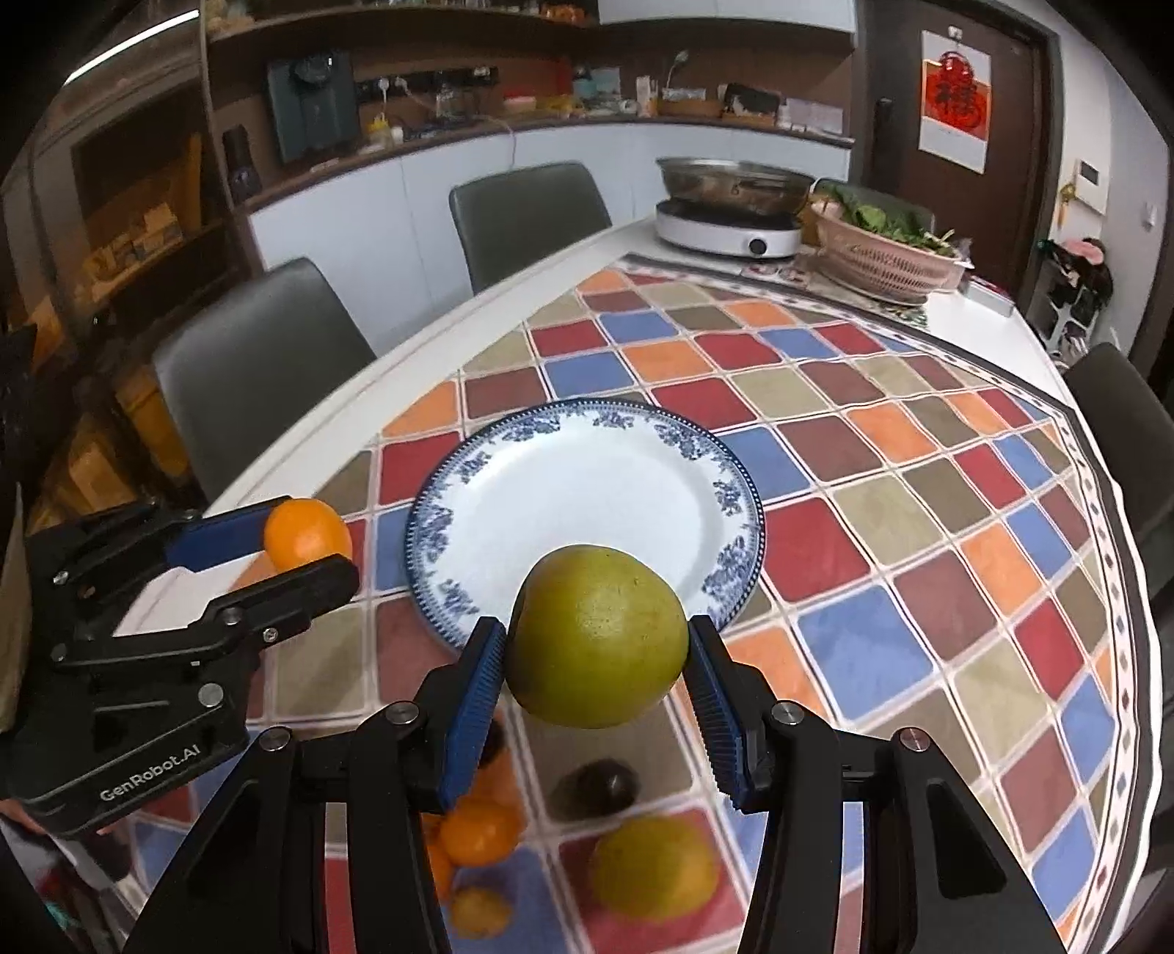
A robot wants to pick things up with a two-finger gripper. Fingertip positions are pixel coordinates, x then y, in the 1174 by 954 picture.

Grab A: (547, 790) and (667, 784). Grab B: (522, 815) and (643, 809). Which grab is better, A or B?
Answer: A

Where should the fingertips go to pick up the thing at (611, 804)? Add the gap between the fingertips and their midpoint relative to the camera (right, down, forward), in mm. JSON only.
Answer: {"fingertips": [[557, 806], [657, 768]], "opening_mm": 47, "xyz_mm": [6, 124, 171]}

